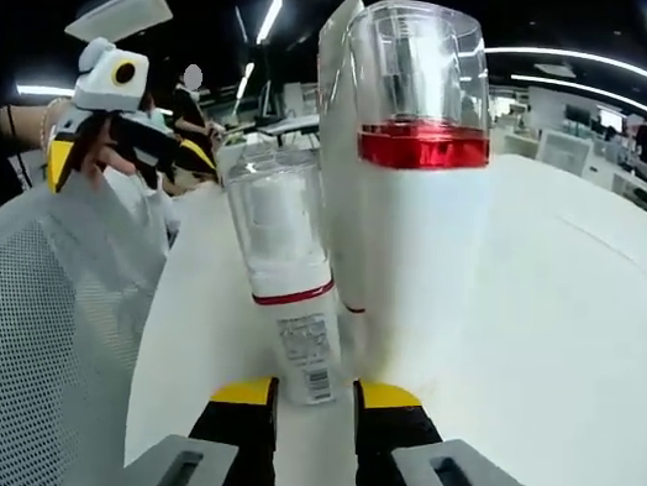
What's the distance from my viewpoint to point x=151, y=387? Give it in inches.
5.2
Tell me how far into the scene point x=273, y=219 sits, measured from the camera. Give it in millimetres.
76
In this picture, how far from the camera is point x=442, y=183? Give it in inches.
2.5
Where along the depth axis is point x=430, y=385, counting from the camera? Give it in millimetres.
126
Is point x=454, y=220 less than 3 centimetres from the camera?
No.
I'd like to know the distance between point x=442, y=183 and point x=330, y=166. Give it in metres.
0.069
